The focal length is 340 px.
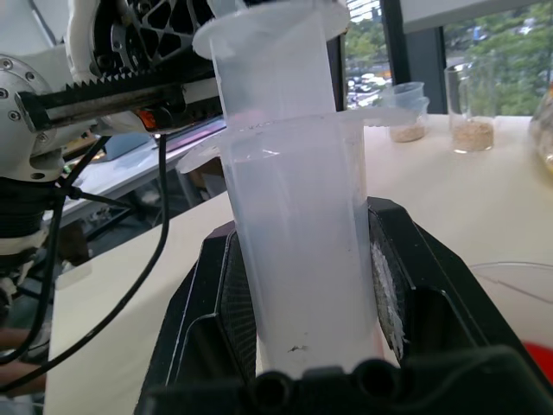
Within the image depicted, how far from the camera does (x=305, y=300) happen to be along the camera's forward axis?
8.1 cm

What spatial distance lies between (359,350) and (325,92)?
63 millimetres

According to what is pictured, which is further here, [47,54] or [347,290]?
[47,54]

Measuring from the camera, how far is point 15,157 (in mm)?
190

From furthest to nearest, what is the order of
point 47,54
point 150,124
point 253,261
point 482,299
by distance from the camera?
point 47,54, point 150,124, point 253,261, point 482,299

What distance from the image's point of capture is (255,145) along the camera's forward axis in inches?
2.94

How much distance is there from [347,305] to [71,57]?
12.3 cm

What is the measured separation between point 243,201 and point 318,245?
2.0 cm

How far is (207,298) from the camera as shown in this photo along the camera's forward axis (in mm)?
64

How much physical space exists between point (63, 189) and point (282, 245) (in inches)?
8.28

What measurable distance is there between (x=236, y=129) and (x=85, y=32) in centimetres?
7.8

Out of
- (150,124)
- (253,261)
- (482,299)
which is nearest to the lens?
(482,299)

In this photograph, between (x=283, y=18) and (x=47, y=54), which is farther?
(x=47, y=54)

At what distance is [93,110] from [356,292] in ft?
0.293

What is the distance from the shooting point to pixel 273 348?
0.085 meters

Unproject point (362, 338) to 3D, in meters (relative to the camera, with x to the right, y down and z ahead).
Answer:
(0.022, 0.032, 0.083)

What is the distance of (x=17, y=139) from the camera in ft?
0.606

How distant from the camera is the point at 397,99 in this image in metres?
0.533

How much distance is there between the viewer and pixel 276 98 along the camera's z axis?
79 mm

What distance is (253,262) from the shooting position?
8.1 centimetres

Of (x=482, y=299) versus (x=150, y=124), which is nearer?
(x=482, y=299)

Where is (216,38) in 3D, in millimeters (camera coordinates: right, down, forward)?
(-13, -39, 78)

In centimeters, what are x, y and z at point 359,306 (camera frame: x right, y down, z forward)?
(2.1, 2.4, 8.2)
